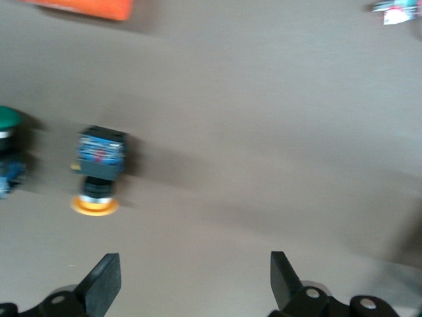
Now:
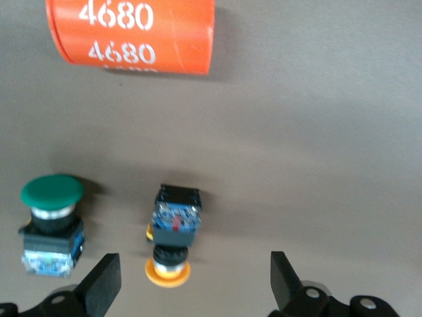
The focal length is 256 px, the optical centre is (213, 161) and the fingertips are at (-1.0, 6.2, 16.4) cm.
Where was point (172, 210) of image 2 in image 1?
[95, 143]
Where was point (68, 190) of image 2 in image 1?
[2, 115]
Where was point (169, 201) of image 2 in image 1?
[93, 135]
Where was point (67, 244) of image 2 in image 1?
[1, 166]
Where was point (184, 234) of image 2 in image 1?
[106, 167]
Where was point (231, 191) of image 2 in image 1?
[157, 138]
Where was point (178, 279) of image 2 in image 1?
[102, 211]
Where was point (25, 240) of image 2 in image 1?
out of view
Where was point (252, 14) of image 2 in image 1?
out of view
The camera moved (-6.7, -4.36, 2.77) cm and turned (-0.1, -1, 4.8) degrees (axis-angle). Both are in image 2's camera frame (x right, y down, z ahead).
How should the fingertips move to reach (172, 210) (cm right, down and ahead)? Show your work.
In image 1: (95, 143)
Lens distortion: small
Corrected for the turn = (95, 143) rotated by (0.1, 1, -4.8) degrees = (99, 152)
Parallax in x = 99 - 172 = -73 px
Pixels from centre = 99 - 213 = -114 px
Depth = (focal length * move right - pixels from centre * move ahead) / parallax = (256 * (-6.7) - (-114) * 2.77) / (-73) = (-1715.2 - (-315.78)) / (-73) = -1399.42 / (-73) = 19.2 cm
Right of the camera = (x - centre x) * depth / focal length = (172 - 213) * 19.2 / 256 = -3.1 cm
Down from the camera = (y - centre y) * depth / focal length = (210 - 161) * 19.2 / 256 = 3.7 cm
From the fingertips = (right, down, depth) - fingertips = (-3.1, 3.7, 19.2) - (-1.0, 6.2, 16.4) = (-2.1, -2.5, 2.8) cm
Would the fingertips close on that exact spot? no
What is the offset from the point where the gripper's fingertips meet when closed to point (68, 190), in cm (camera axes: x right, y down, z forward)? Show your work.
In image 1: (2, 115)
Lens distortion: small
Corrected for the turn = (2, 115) rotated by (0.1, 1, -4.8) degrees = (6, 133)
Parallax in x = 6 - 68 = -62 px
Pixels from centre = 6 - 213 = -207 px
Depth = (focal length * move right - pixels from centre * move ahead) / parallax = (256 * (-6.7) - (-207) * 2.77) / (-62) = (-1715.2 - (-573.39)) / (-62) = -1141.81 / (-62) = 18.4 cm
Right of the camera = (x - centre x) * depth / focal length = (68 - 213) * 18.4 / 256 = -10.4 cm
Down from the camera = (y - centre y) * depth / focal length = (190 - 161) * 18.4 / 256 = 2.1 cm
From the fingertips = (right, down, depth) - fingertips = (-10.4, 2.1, 18.4) - (-1.0, 6.2, 16.4) = (-9.4, -4.1, 2.0) cm
Would the fingertips close on that exact spot? no
